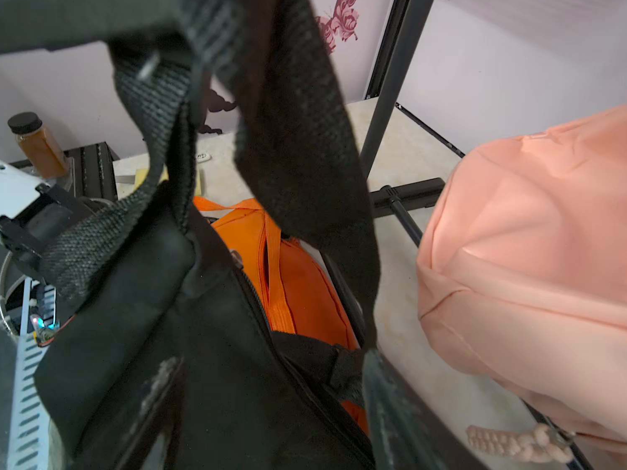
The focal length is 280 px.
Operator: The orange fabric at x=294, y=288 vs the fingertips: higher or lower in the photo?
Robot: Higher.
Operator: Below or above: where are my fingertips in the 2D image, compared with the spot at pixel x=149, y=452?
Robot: Above.
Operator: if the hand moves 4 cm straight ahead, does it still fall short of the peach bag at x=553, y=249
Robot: Yes.
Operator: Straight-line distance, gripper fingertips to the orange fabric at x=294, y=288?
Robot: ~28.9 cm.
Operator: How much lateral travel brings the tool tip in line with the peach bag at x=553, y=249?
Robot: Right: 18.0 cm.
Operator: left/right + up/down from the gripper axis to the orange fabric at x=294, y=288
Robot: Right: 2.4 cm; down: 17.0 cm.
